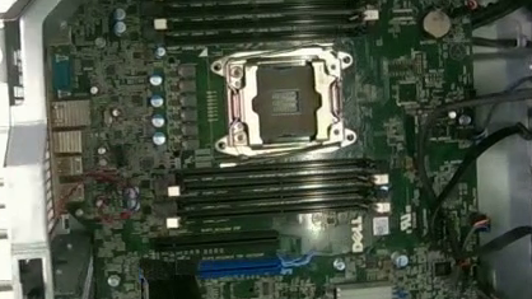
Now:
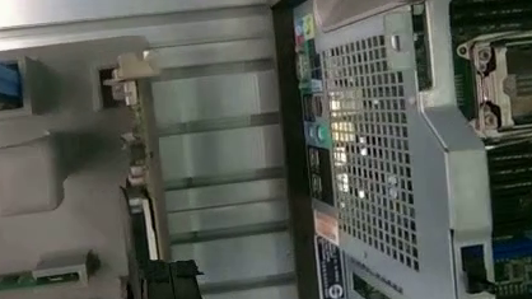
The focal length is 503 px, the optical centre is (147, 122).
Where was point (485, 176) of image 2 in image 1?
[41, 192]
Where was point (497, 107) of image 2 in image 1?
[245, 125]
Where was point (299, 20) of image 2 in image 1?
hidden
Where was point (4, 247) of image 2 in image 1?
out of view
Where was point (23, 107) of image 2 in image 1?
out of view
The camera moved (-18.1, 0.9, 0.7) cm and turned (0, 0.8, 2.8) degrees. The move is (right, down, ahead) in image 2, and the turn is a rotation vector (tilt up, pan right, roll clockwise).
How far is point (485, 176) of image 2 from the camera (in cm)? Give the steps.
Match in image 1: (41, 192)
Lens distortion: small
With the camera's turn undone = (41, 192) rotated by (0, -0.8, -2.8) degrees = (37, 197)
Disparity in x = 37 - 485 = -448 px
Pixels from centre = 37 - 147 = -110 px
Depth = (focal length · move right - pixels from centre · move ahead) / disparity = (503 · (-18.1) - (-110) · 0.7) / (-448) = (-9104.3 - (-77)) / (-448) = -9027.3 / (-448) = 20.2 cm
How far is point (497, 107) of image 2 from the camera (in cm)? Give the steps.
Match in image 1: (245, 125)
Lens distortion: small
With the camera's turn undone = (245, 125) rotated by (0, -0.8, -2.8) degrees = (238, 120)
Disparity in x = 238 - 497 = -259 px
Pixels from centre = 238 - 147 = 91 px
Depth = (focal length · move right - pixels from centre · move ahead) / disparity = (503 · (-18.1) - 91 · 0.7) / (-259) = (-9104.3 - 63.7) / (-259) = -9168 / (-259) = 35.4 cm
